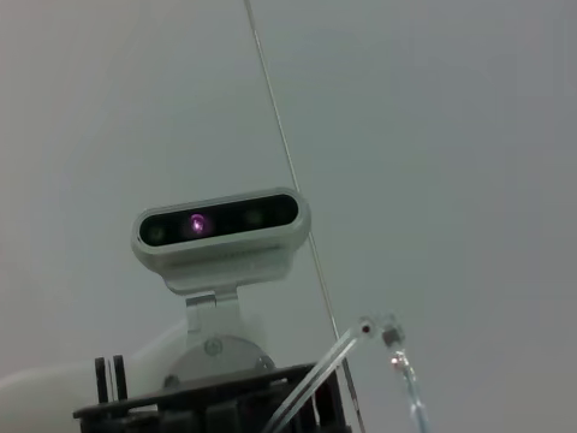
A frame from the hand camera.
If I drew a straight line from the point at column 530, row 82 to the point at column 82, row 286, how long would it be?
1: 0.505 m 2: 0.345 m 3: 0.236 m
1
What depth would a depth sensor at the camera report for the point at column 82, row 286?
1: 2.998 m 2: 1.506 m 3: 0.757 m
3
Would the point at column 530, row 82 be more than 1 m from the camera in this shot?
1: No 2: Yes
1
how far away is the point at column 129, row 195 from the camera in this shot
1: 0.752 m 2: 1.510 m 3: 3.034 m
1
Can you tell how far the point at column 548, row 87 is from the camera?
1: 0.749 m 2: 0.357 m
1
